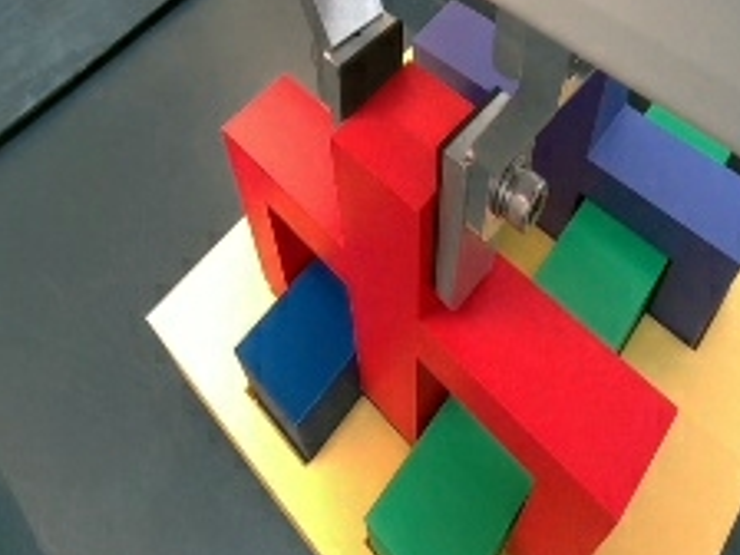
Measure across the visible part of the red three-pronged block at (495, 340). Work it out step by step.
Physical size: about 16.3 cm
Endpoints: (275, 86), (630, 495)
Size in the image = sqrt((630 - 275)^2 + (495 - 86)^2) = 542 px
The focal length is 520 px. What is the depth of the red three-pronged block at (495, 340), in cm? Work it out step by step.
Depth = focal length * physical size / size in the image = 520 * 16.3 / 542 = 15.6 cm
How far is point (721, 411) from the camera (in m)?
0.20
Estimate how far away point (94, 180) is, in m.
0.35
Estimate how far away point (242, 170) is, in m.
0.20
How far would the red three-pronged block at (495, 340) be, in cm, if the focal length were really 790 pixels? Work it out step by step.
Depth = focal length * physical size / size in the image = 790 * 16.3 / 542 = 23.8 cm
